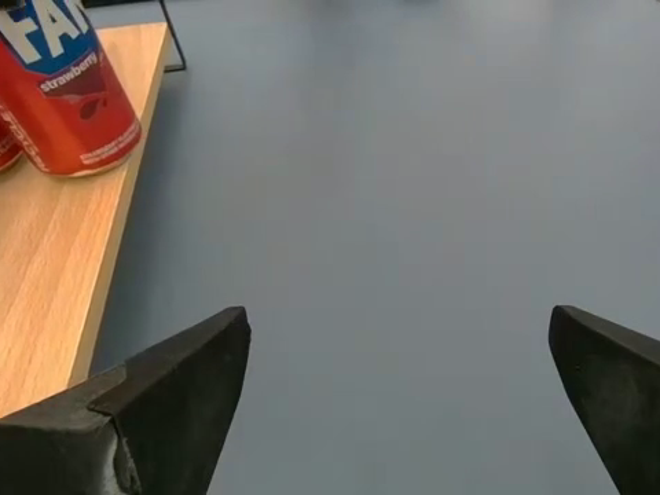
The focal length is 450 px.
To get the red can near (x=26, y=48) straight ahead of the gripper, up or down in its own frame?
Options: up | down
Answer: up
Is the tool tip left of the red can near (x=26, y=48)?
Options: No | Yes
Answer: No
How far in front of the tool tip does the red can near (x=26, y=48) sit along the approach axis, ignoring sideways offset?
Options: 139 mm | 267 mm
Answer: 139 mm
